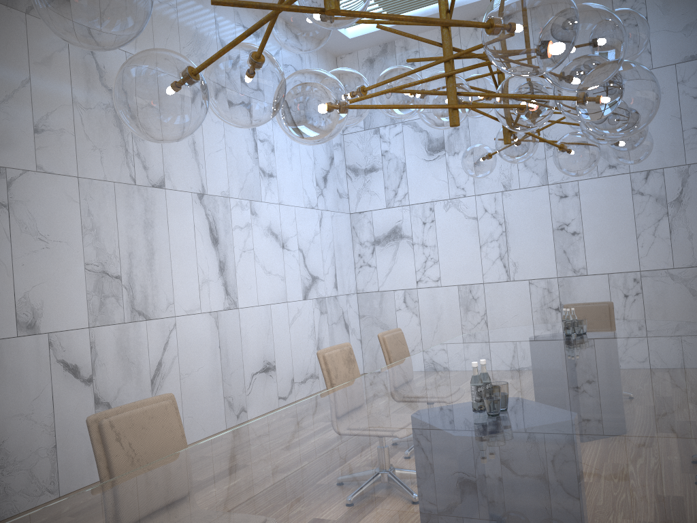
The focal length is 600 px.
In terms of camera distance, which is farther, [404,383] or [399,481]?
[404,383]

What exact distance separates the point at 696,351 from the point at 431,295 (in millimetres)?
5302

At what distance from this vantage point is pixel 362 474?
188cm

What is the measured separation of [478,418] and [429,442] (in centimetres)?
38

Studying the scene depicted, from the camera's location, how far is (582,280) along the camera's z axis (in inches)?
312

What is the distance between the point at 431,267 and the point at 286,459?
6.92 m

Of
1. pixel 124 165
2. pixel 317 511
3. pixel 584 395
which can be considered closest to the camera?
pixel 317 511

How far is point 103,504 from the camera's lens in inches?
71.5

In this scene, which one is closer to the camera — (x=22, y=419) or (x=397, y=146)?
(x=22, y=419)

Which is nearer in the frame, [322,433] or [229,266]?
[322,433]

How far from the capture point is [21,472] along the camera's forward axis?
4.34 metres

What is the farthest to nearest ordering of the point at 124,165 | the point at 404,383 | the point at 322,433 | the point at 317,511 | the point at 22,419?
the point at 124,165 → the point at 22,419 → the point at 404,383 → the point at 322,433 → the point at 317,511

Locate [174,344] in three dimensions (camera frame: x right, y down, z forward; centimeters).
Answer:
(-168, 80, 582)

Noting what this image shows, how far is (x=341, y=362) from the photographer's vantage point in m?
4.24

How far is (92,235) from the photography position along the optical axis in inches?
200

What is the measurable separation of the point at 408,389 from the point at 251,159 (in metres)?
4.66

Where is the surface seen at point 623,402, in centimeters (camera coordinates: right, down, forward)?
(115, 59, 252)

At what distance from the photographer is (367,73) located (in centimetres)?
930

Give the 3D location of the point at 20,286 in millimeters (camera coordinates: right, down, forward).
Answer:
(-2429, 184, 4465)

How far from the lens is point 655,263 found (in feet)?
24.7

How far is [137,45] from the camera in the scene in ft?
18.9

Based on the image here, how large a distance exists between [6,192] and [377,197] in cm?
567

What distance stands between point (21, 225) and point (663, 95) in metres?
7.23
